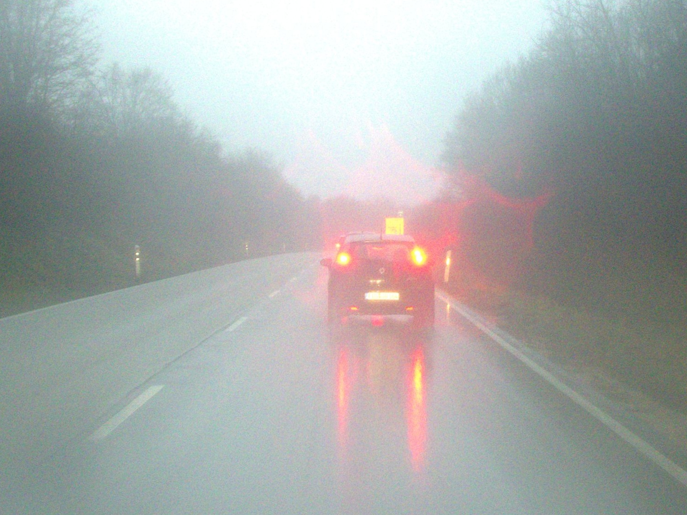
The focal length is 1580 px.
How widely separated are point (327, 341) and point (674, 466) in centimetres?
1330

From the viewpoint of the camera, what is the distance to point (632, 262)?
3368 centimetres

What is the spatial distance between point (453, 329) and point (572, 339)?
201cm

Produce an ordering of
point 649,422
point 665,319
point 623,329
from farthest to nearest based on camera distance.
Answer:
point 665,319
point 623,329
point 649,422

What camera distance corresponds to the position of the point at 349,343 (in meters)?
23.4

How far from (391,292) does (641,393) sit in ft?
28.4

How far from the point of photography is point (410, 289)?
924 inches

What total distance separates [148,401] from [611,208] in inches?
1343

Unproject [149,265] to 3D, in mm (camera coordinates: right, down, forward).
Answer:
(-5762, 226, 46883)

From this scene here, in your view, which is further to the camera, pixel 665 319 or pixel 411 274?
pixel 665 319

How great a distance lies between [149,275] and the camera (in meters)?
46.8

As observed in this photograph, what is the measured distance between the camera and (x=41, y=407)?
1329cm

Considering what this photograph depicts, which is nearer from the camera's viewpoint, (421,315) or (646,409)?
(646,409)

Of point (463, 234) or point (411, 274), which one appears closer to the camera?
point (411, 274)

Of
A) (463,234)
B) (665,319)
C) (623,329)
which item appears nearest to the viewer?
(623,329)

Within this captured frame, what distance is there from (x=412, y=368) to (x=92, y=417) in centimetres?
1128

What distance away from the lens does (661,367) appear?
16.9 metres

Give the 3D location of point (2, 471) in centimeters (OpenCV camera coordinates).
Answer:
(-210, 131, 976)

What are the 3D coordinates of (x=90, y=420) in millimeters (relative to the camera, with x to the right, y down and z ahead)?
(-1989, 1270, 12454)

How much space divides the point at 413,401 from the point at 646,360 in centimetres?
669

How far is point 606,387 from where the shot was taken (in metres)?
15.6

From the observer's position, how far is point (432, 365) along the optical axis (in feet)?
77.0

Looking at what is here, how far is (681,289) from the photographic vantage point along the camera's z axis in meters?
33.0
